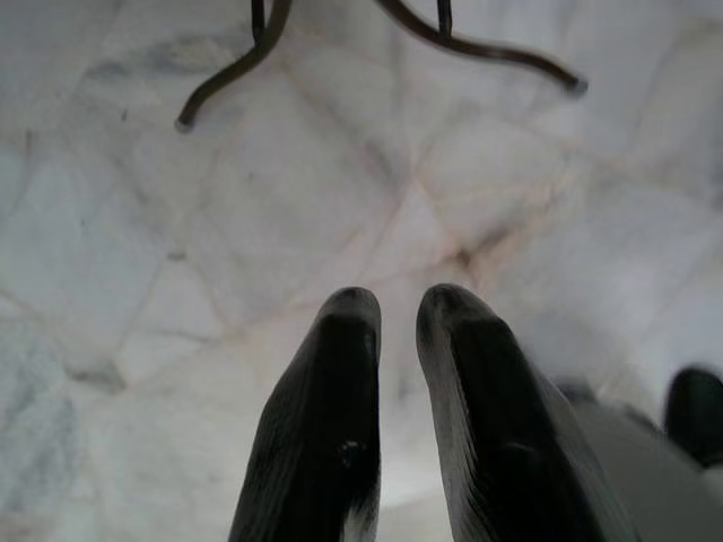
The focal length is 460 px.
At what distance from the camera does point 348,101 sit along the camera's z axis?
761 millimetres

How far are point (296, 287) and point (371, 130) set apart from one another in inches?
10.99

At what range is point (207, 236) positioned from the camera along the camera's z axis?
0.766m

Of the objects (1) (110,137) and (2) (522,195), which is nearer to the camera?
(2) (522,195)

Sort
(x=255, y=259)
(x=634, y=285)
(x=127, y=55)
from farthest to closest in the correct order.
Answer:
(x=127, y=55)
(x=255, y=259)
(x=634, y=285)

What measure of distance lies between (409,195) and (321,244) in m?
0.157

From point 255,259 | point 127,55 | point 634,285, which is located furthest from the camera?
point 127,55

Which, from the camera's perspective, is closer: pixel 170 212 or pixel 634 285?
pixel 634 285

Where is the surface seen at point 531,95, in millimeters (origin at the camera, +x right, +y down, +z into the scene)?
(254, -268, 696)

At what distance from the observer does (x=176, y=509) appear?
0.728 meters

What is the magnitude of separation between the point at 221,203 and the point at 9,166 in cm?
45.1

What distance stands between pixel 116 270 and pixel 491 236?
63.8 centimetres

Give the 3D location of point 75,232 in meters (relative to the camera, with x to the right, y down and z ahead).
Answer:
(-0.528, -0.071, 0.830)

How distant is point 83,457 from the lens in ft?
2.501

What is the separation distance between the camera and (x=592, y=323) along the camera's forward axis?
2.110 feet

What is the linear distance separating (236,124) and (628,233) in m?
0.652

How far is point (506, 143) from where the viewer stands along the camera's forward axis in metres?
0.692

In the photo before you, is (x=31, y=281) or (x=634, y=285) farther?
(x=31, y=281)

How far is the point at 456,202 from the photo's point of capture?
694mm

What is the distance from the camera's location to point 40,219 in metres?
0.844

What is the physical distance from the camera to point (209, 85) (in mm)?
715

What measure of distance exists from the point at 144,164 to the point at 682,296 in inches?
35.03

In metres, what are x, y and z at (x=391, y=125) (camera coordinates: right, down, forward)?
(0.042, -0.232, 0.732)
